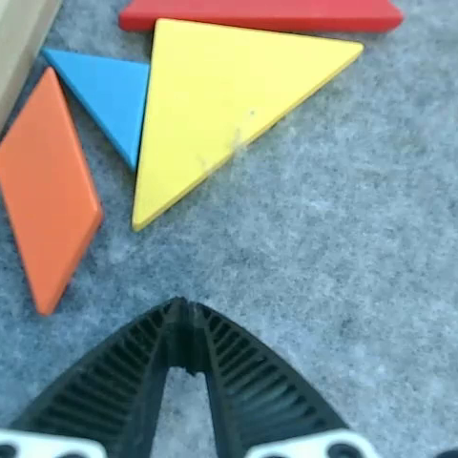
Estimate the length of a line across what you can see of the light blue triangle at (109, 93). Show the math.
Real size ≈ 2.3 cm
Edges: (88, 110), (147, 65)
Apparent size = √((147 - 88)² + (110 - 65)²) = 74 px
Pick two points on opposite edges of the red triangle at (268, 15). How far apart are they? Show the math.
Real size ≈ 9.3 cm
Edges: (119, 15), (402, 15)
Apparent size = 402 - 119 = 283 px
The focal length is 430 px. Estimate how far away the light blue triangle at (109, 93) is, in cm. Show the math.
Depth = focal length · real size / apparent size = 430 · 2.3 / 74 = 13.4 cm
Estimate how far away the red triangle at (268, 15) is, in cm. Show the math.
Depth = focal length · real size / apparent size = 430 · 9.3 / 283 = 14.1 cm
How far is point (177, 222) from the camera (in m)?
0.136
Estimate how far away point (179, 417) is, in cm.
12.8
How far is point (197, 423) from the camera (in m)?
0.129
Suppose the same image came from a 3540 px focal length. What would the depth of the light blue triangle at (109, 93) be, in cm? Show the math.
Depth = focal length · real size / apparent size = 3540 · 2.3 / 74 = 110.0 cm
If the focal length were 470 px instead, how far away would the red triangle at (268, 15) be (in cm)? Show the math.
Depth = focal length · real size / apparent size = 470 · 9.3 / 283 = 15.4 cm
